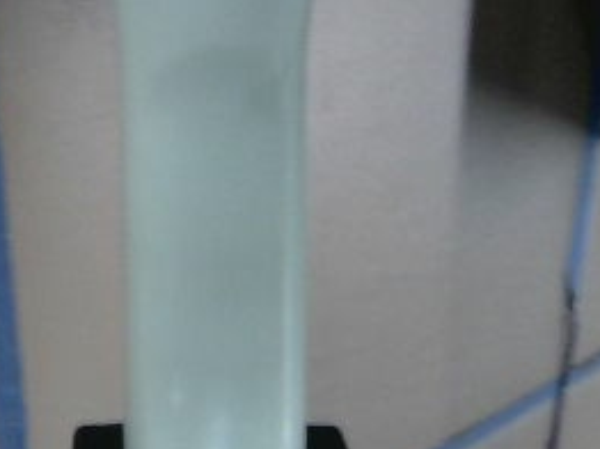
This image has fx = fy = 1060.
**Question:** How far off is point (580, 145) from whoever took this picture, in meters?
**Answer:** 0.406 meters

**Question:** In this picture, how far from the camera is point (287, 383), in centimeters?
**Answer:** 14.5 centimeters

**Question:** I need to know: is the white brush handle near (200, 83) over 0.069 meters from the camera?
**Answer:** yes

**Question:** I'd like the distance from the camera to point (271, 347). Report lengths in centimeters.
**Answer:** 14.3 centimeters

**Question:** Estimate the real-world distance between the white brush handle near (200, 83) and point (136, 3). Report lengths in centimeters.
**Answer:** 1.3 centimeters

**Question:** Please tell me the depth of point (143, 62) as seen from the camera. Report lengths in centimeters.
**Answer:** 13.4 centimeters

